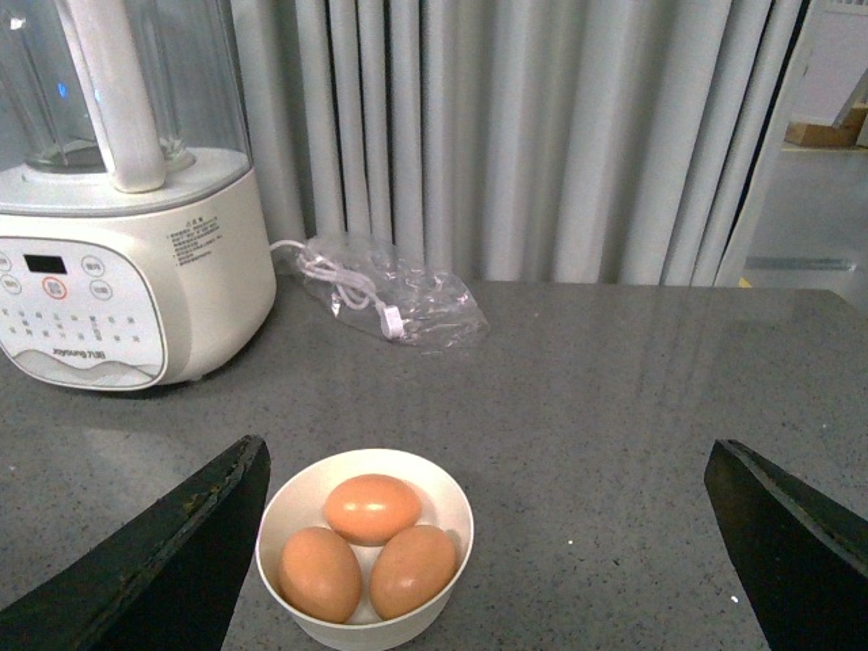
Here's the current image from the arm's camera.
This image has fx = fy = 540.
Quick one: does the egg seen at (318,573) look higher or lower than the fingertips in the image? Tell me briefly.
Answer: The egg seen at (318,573) is lower in the image.
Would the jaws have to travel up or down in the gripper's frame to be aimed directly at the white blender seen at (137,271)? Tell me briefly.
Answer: It's down.
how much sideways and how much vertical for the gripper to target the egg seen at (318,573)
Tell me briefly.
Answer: Just 6.9 cm left and 17.7 cm down.
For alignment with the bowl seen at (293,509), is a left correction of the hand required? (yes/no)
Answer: yes
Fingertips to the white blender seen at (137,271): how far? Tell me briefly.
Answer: roughly 37.0 cm
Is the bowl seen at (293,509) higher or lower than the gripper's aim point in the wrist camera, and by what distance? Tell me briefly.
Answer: Shift 18.1 cm down to line up.
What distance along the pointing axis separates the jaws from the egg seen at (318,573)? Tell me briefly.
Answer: Approx. 10.2 cm.
